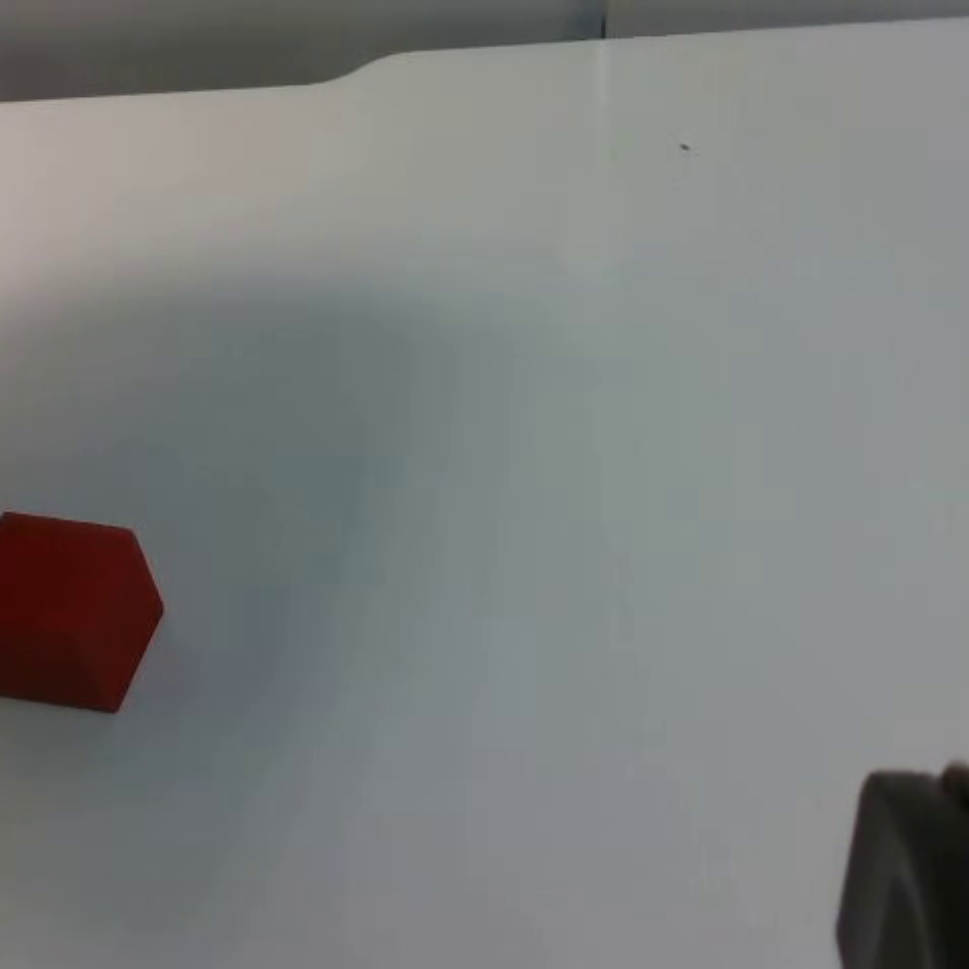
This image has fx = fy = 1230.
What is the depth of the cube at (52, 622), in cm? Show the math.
Real span ≈ 6.7 cm
Endpoints: (41, 701), (68, 520)
Span in the image = √((68 - 41)² + (701 - 520)²) = 183 px
Distance from the camera = focal length · real span / span in the image = 1230 · 6.7 / 183 = 45.0 cm
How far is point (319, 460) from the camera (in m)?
0.529
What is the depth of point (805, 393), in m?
0.541
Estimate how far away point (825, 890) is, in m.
0.397
